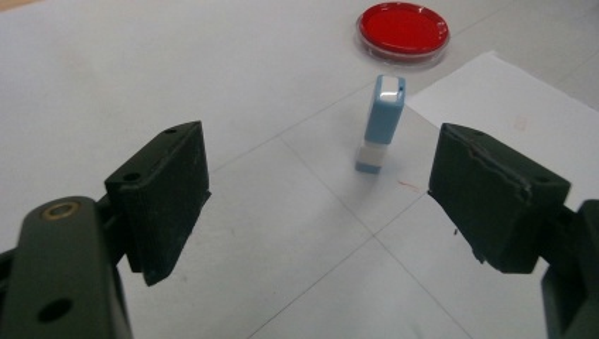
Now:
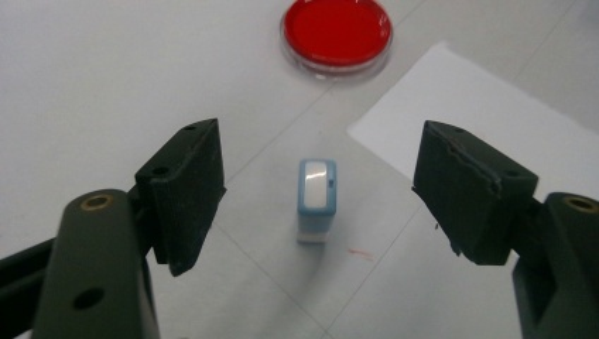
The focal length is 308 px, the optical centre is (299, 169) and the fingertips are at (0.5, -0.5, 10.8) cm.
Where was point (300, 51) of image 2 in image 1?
[371, 40]
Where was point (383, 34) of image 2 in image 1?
[441, 36]
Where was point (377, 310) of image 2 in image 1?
[420, 228]
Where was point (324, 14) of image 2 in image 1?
[393, 18]
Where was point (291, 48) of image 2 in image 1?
[364, 38]
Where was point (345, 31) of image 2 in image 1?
[409, 31]
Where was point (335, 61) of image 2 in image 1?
[399, 49]
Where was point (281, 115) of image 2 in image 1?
[350, 83]
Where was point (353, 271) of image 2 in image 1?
[401, 197]
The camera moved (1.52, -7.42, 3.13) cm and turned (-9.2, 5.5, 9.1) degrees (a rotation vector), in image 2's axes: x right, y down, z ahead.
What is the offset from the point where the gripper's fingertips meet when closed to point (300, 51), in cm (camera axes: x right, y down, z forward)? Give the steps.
Same point in image 1: (371, 40)
Lens distortion: small
Corrected for the turn = (371, 40) rotated by (9.2, -5.5, -9.1) degrees = (319, -29)
Parallax in y = -29 - 51 = -80 px
Pixels from centre = -29 - 169 = -198 px
Depth = (focal length × move down - pixels from centre × move ahead) / parallax = (308 × (-7.42) - (-198) × 3.13) / (-80) = (-2285.36 - (-619.74)) / (-80) = -1665.62 / (-80) = 20.8 cm
Right of the camera = (x - centre x) × depth / focal length = (300 - 299) × 20.8 / 308 = 0.1 cm
Down from the camera = (y - centre y) × depth / focal length = (51 - 169) × 20.8 / 308 = -8.0 cm
From the fingertips = (right, down, depth) - fingertips = (0.1, -8.0, 20.8) - (0.5, -0.5, 10.8) = (-0.4, -7.5, 10.0) cm
Between the fingers? no
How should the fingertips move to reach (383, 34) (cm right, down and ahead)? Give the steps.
Same point in image 1: (441, 36)
Lens distortion: small
Corrected for the turn = (441, 36) rotated by (9.2, -5.5, -9.1) degrees = (390, -41)
Parallax in y = -41 - 34 = -75 px
Pixels from centre = -41 - 169 = -210 px
Depth = (focal length × move down - pixels from centre × move ahead) / parallax = (308 × (-7.42) - (-210) × 3.13) / (-75) = (-2285.36 - (-657.3)) / (-75) = -1628.06 / (-75) = 21.7 cm
Right of the camera = (x - centre x) × depth / focal length = (383 - 299) × 21.7 / 308 = 5.9 cm
Down from the camera = (y - centre y) × depth / focal length = (34 - 169) × 21.7 / 308 = -9.5 cm
From the fingertips = (right, down, depth) - fingertips = (5.9, -9.5, 21.7) - (0.5, -0.5, 10.8) = (5.4, -9.0, 10.9) cm
Between the fingers? no
